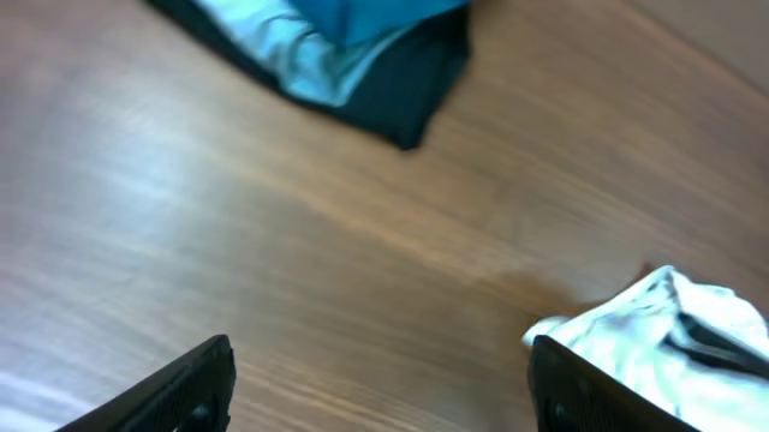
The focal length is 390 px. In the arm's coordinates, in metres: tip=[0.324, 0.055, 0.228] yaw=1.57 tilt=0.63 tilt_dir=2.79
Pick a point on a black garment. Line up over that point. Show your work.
Black garment: pixel (412, 73)
Spot straight below the gripper: (312, 292)
Error right in the picture: about 0.075 m
Error up in the picture: about 0.185 m
Picture right, in the arm's axes = (cos(yaw), sin(yaw)) = (cos(1.57), sin(1.57)) = (0.001, 1.000)
Picture up, in the arm's axes = (-sin(yaw), cos(yaw)) = (-1.000, 0.001)
Move = error right * picture right + error up * picture up = 0.075 * (0.001, 1.000) + 0.185 * (-1.000, 0.001) = (-0.185, 0.075) m
New position = tip + move = (0.324, 0.055) + (-0.185, 0.075) = (0.139, 0.130) m
Length of the move = sqrt((-0.185)^2 + 0.075^2) = 0.200 m
Lined up to begin with (within 0.02 m)? 0.200 >= 0.02, so no
